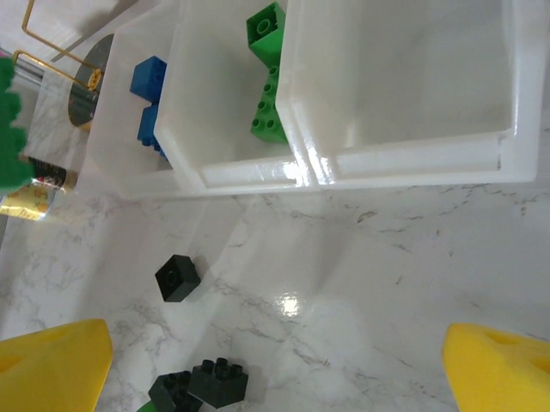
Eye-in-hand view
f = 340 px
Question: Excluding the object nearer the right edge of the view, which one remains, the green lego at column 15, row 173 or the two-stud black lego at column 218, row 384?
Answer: the green lego

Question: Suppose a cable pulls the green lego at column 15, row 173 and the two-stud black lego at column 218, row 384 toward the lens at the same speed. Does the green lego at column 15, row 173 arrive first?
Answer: yes

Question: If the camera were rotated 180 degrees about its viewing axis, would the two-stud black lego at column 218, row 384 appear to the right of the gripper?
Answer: yes

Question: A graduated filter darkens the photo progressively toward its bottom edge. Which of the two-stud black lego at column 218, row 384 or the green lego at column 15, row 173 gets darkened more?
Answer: the two-stud black lego

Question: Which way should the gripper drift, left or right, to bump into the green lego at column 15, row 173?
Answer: left

